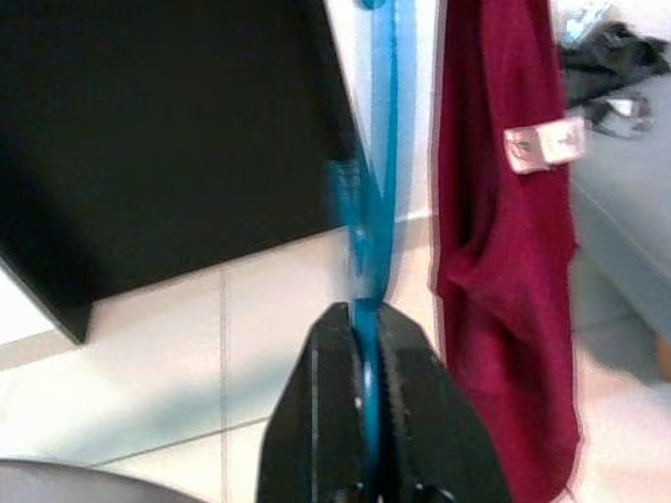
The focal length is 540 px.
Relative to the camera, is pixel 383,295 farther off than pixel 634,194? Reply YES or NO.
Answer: NO
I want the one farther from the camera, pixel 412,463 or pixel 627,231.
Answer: Pixel 627,231
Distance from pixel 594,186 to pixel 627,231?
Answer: Approx. 3.5 inches
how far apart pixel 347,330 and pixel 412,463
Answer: Approx. 1.0 inches
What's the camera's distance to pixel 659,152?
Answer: Approx. 32.5 inches
